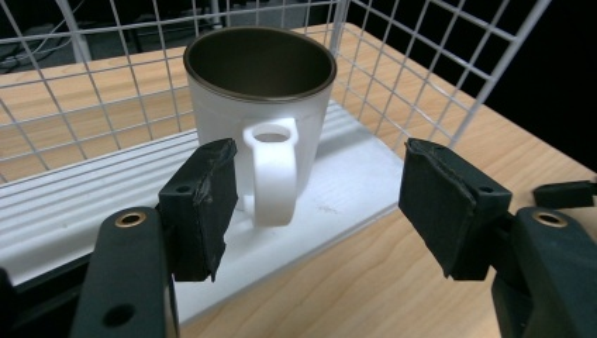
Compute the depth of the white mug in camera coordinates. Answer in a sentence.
It's 15.4 centimetres away.
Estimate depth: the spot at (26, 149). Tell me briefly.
About 25.7 centimetres.
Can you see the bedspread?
no
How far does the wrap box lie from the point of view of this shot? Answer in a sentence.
This photo doesn't show any wrap box.
